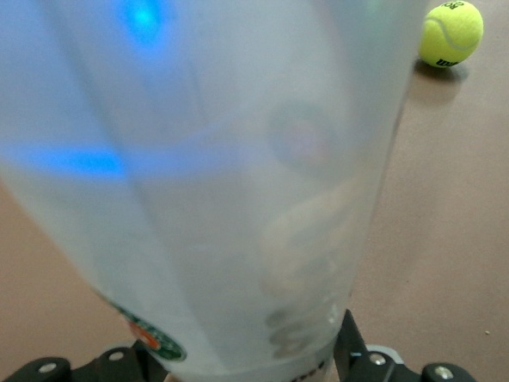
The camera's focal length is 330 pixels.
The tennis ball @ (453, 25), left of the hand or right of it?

Right

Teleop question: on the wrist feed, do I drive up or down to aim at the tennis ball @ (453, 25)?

Up

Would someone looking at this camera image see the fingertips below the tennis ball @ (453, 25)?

Yes

